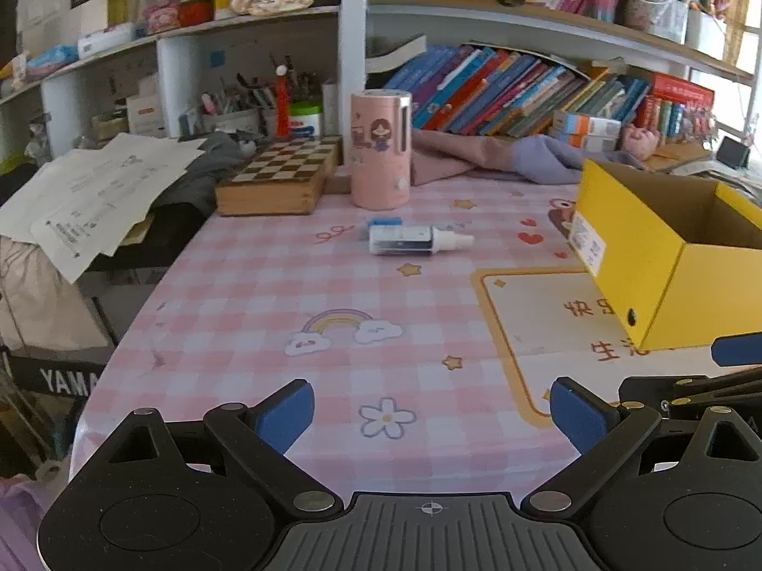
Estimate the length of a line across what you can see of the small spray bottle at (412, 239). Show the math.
True size: about 12.1 cm
Opposite edges: (369, 239), (474, 239)
Size in pixels = 474 - 369 = 105 px
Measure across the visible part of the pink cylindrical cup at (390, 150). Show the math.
True size: about 8.3 cm
Opposite edges: (351, 150), (412, 151)
Size in pixels = sqrt((412 - 351)^2 + (151 - 150)^2) = 61 px
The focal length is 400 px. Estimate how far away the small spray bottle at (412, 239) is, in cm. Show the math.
Depth = focal length * true size / size in pixels = 400 * 12.1 / 105 = 46.1 cm
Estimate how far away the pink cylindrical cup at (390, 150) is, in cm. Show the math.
Depth = focal length * true size / size in pixels = 400 * 8.3 / 61 = 54.4 cm
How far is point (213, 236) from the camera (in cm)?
48.4
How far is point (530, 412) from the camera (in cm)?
28.9
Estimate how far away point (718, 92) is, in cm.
85.6
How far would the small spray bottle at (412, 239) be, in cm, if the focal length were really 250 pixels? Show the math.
Depth = focal length * true size / size in pixels = 250 * 12.1 / 105 = 28.8 cm
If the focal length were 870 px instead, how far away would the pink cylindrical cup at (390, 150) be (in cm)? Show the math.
Depth = focal length * true size / size in pixels = 870 * 8.3 / 61 = 118.4 cm
